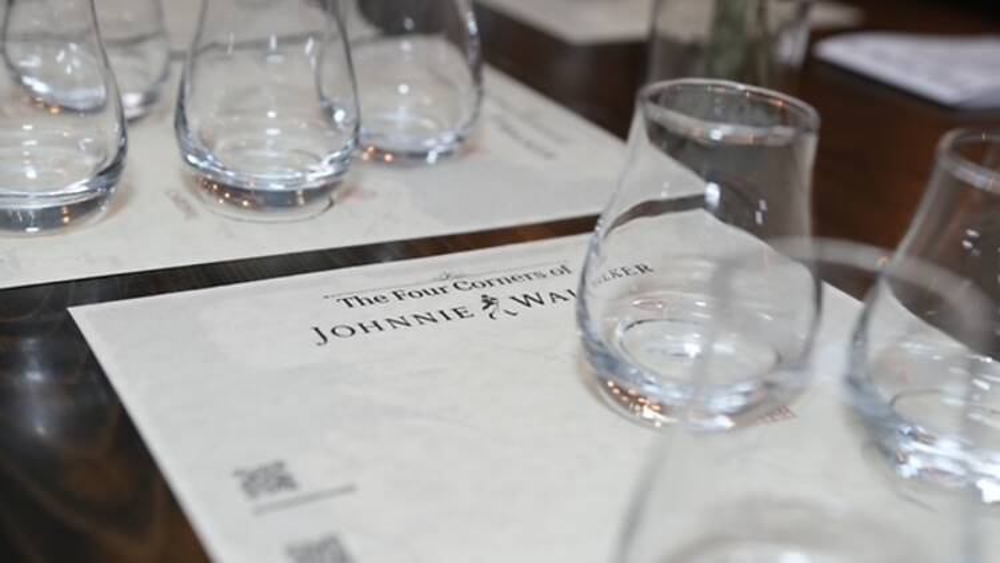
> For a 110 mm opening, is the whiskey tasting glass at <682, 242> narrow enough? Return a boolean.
true
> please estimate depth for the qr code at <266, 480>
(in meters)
approximately 0.550 m
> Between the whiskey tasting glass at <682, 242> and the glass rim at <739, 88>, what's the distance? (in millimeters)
approximately 54 mm
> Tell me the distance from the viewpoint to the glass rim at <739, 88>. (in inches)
approximately 25.2 in
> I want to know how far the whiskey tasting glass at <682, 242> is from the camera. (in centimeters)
approximately 63.2 cm
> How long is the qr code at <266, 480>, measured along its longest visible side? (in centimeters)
approximately 1.5 cm
